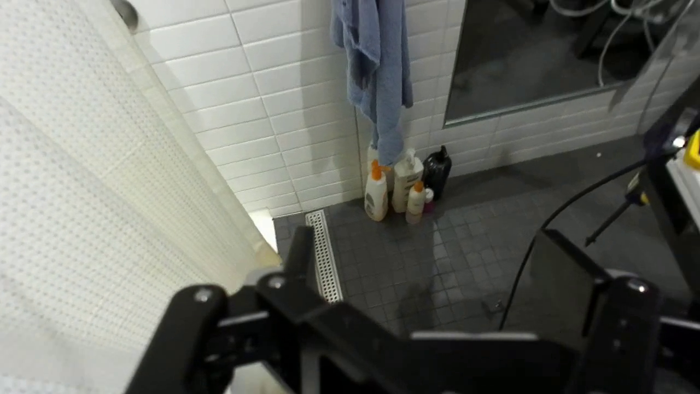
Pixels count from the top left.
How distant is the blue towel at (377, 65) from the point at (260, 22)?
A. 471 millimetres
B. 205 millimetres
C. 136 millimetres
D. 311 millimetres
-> D.
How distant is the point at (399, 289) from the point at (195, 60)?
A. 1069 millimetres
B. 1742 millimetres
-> A.
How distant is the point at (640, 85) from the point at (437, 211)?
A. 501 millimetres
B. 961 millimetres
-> B.
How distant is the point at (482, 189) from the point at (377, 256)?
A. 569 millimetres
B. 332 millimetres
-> A.
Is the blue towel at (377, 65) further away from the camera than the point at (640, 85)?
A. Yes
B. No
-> B.
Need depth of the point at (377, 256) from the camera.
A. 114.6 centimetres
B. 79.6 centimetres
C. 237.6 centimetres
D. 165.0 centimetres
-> D.
